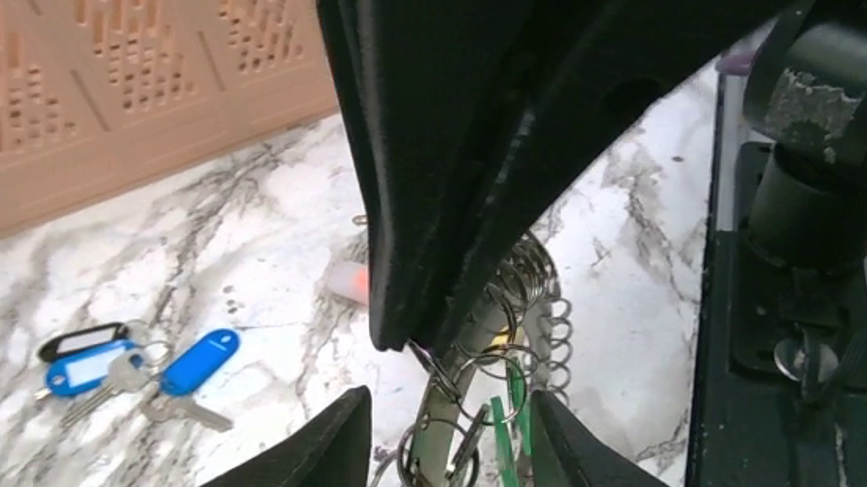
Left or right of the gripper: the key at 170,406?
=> Left.
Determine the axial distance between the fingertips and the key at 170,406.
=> 92 mm.
